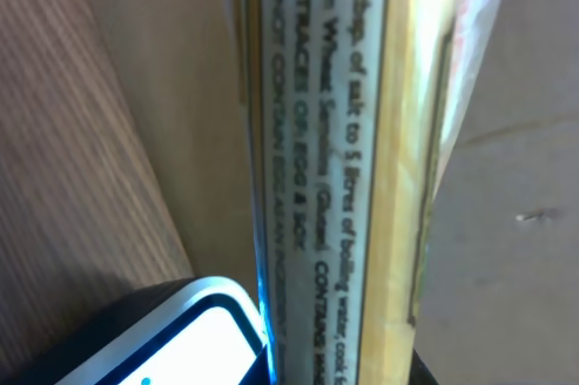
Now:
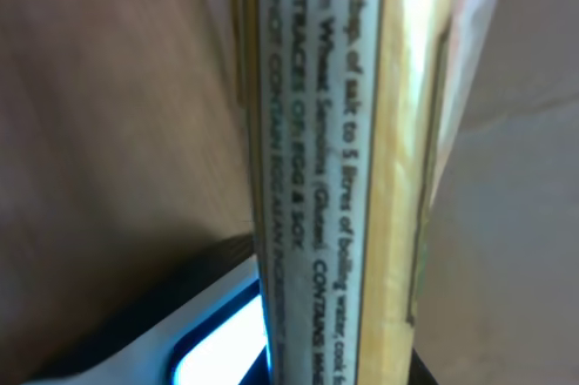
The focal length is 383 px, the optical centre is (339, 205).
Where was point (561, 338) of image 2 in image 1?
[453, 367]
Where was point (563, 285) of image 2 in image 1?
[448, 319]
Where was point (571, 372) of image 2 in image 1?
out of view
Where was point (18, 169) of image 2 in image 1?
out of view
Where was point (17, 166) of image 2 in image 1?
out of view
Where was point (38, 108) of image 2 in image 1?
out of view
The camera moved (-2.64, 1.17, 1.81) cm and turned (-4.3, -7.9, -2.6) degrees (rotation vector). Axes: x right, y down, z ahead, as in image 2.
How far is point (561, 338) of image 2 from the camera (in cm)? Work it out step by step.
Match in image 1: (453, 367)
Lens distortion: small
With the camera's turn undone = (453, 367) rotated by (4.3, 7.9, 2.6) degrees = (502, 348)
Shift in x = 502 - 561 = -59 px
Pixels from centre = 502 - 339 = 163 px
Depth = (focal length · move right - pixels from centre · move ahead) / shift = (383 · (-2.64) - 163 · 1.81) / (-59) = (-1011.12 - 295.03) / (-59) = -1306.15 / (-59) = 22.1 cm
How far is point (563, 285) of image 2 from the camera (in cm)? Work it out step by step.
Match in image 1: (448, 319)
Lens distortion: small
With the camera's turn undone = (448, 319) rotated by (4.3, 7.9, 2.6) degrees = (500, 299)
Shift in x = 500 - 563 = -63 px
Pixels from centre = 500 - 339 = 161 px
Depth = (focal length · move right - pixels from centre · move ahead) / shift = (383 · (-2.64) - 161 · 1.81) / (-63) = (-1011.12 - 291.41) / (-63) = -1302.53 / (-63) = 20.7 cm
